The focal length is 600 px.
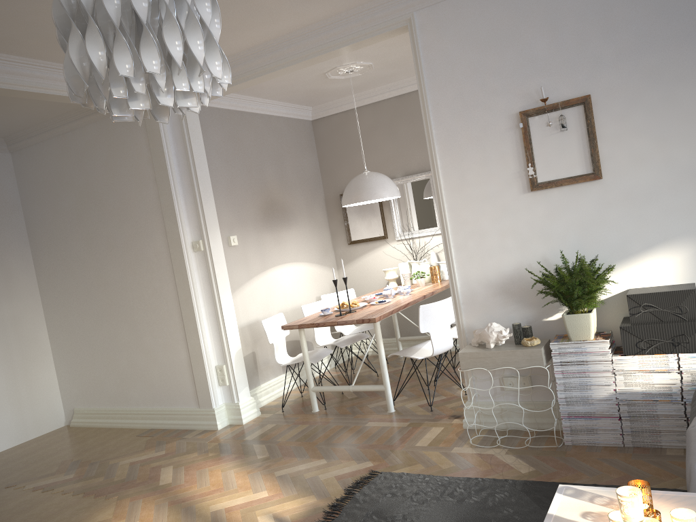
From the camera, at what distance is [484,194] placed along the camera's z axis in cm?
369

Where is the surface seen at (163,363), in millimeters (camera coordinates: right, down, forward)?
(-1563, 792, 5106)

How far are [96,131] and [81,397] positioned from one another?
98.4 inches

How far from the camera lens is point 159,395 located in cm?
518

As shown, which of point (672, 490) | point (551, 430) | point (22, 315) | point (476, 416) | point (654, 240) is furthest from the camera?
point (22, 315)

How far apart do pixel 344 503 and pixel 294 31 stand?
2997mm

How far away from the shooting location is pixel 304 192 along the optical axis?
20.9 feet

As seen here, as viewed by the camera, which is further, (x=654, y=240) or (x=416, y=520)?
(x=654, y=240)

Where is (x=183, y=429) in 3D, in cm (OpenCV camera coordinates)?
(-137, 133, 503)

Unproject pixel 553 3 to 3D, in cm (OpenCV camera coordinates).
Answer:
(114, -149, 335)

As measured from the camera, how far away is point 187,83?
1271 millimetres

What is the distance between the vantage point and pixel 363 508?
304 centimetres

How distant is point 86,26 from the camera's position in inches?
50.8

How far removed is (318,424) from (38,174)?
349 centimetres

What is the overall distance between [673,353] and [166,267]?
3.68 m

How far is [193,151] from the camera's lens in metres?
4.80

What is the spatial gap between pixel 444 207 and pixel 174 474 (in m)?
2.50

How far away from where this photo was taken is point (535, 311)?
11.9ft

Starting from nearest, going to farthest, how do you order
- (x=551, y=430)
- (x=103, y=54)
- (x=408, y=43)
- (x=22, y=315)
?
(x=103, y=54) → (x=551, y=430) → (x=408, y=43) → (x=22, y=315)

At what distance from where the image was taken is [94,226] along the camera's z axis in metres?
5.29

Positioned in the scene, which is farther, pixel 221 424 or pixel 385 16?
pixel 221 424

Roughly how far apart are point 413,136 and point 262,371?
2767 millimetres

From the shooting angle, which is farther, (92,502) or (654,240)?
(92,502)
